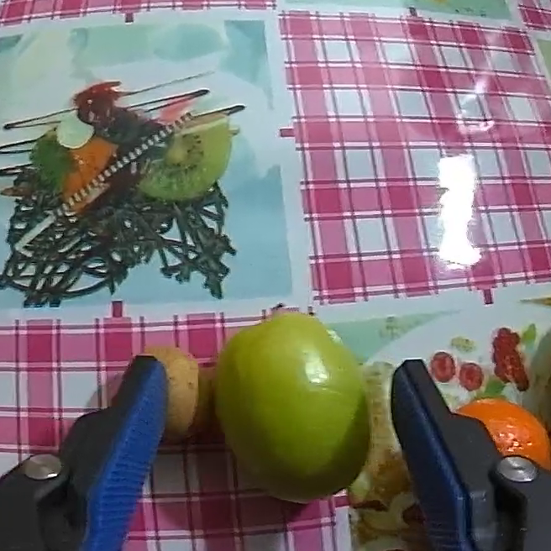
The span of the green apple from edge to edge is 38 mm.
In camera coordinates, the small tan fruit has a depth of 127 mm.
The green apple is at a depth of 115 mm.
